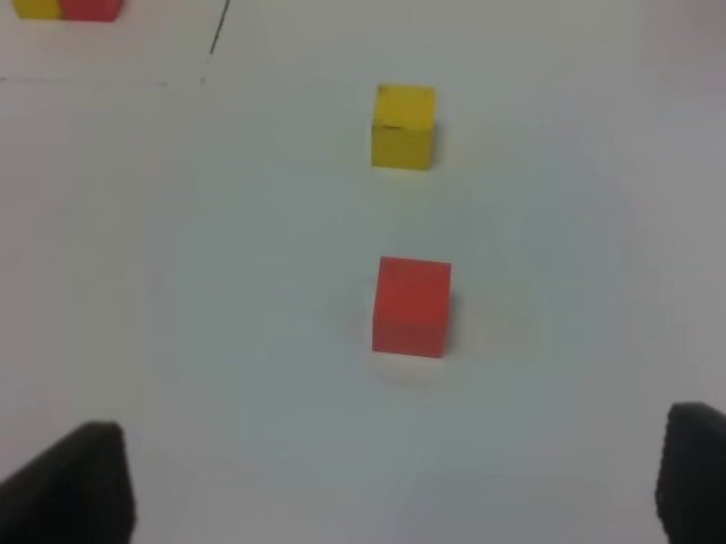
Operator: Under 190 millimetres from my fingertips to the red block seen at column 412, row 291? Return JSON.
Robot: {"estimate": false}
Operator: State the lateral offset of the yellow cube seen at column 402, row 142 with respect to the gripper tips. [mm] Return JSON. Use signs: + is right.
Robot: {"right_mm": 33}
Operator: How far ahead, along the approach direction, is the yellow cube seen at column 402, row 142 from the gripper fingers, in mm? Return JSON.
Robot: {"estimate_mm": 360}
